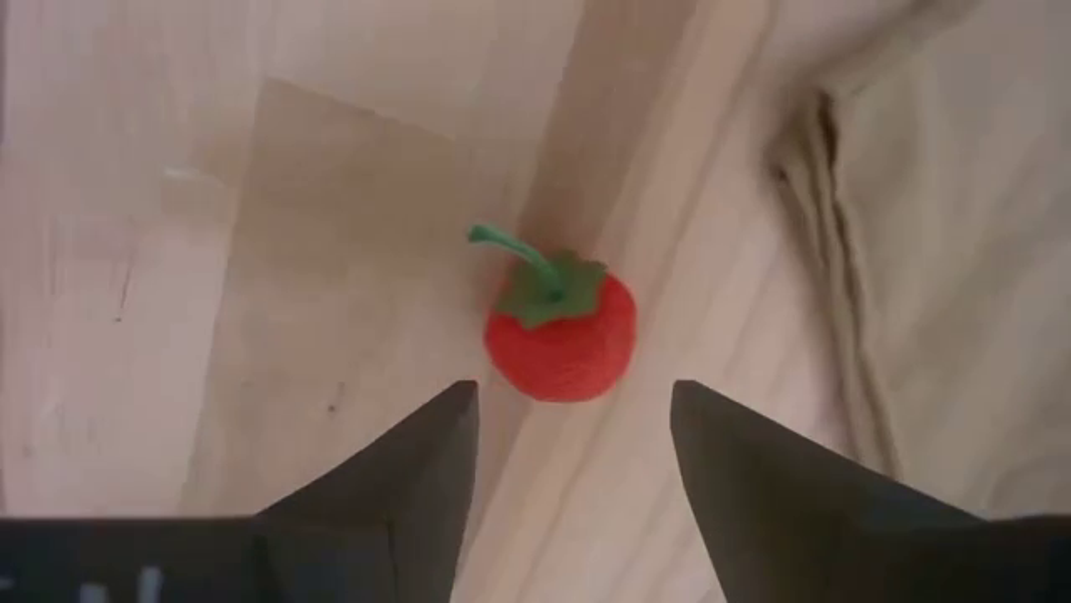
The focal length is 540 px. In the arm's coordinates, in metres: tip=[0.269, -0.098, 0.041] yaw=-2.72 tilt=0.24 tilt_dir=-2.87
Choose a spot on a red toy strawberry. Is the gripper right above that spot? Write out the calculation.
Red toy strawberry: at (559, 335)
Spot straight below the gripper: (552, 346)
Error right in the image: about 0.002 m
Error up in the image: about 0.002 m
Image right, in the arm's axes = (cos(yaw), sin(yaw)) = (cos(-2.72), sin(-2.72)) = (-0.912, -0.409)
Image up, in the arm's axes = (-sin(yaw), cos(yaw)) = (0.409, -0.912)
Move = error right * image right + error up * image up = 0.002 * (-0.912, -0.409) + 0.002 * (0.409, -0.912) = (-0.001, -0.003) m
New position = tip + move = (0.269, -0.098) + (-0.001, -0.003) = (0.268, -0.101) m
Length of the move = sqrt((-0.001)^2 + (-0.003)^2) = 0.003 m
Lined up (within 0.02 m)? 0.003 < 0.02, so yes
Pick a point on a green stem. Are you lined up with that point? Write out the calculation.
Green stem: at (548, 270)
Spot straight below the gripper: (552, 346)
Error right in the image: about -0.001 m
Error up in the image: about 0.018 m
Image right, in the arm's axes = (cos(yaw), sin(yaw)) = (cos(-2.72), sin(-2.72)) = (-0.912, -0.409)
Image up, in the arm's axes = (-sin(yaw), cos(yaw)) = (0.409, -0.912)
Move = error right * image right + error up * image up = -0.001 * (-0.912, -0.409) + 0.018 * (0.409, -0.912) = (0.008, -0.016) m
New position = tip + move = (0.269, -0.098) + (0.008, -0.016) = (0.277, -0.114) m
Length of the move = sqrt(0.008^2 + (-0.016)^2) = 0.018 m
Lined up (within 0.02 m)? 0.018 < 0.02, so yes
